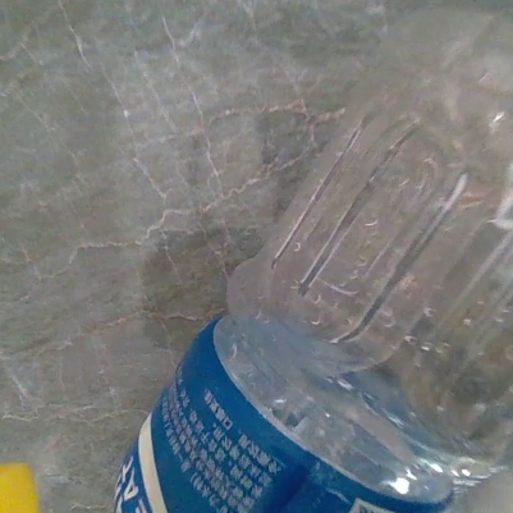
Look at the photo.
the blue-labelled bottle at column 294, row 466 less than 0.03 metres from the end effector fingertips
Yes.
